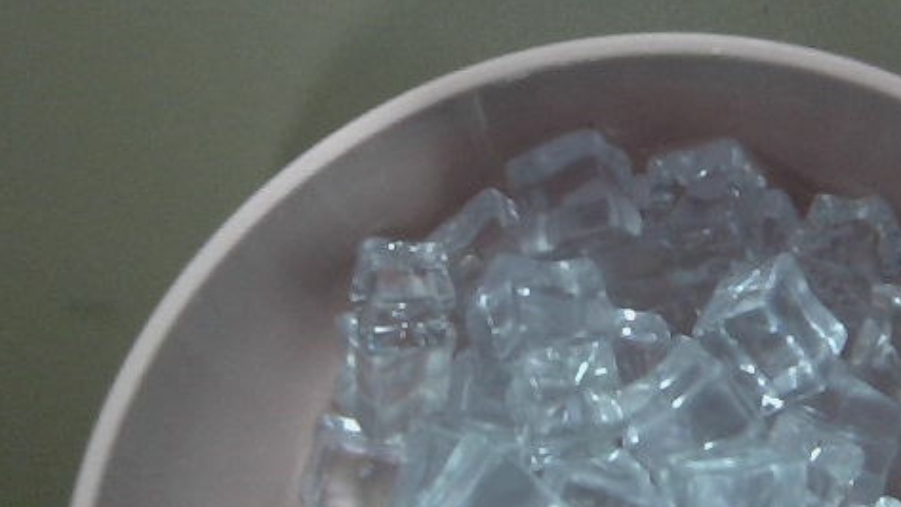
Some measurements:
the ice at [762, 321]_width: 3 cm
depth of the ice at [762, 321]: 18 cm
